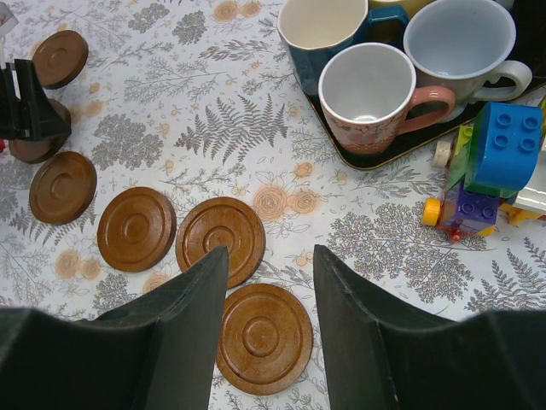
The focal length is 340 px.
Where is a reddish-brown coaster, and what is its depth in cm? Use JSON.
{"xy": [137, 225], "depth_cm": 42.6}
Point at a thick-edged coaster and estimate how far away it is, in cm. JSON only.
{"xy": [220, 221], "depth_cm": 39.6}
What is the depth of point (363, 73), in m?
0.309
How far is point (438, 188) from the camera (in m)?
0.349
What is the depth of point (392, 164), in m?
0.369
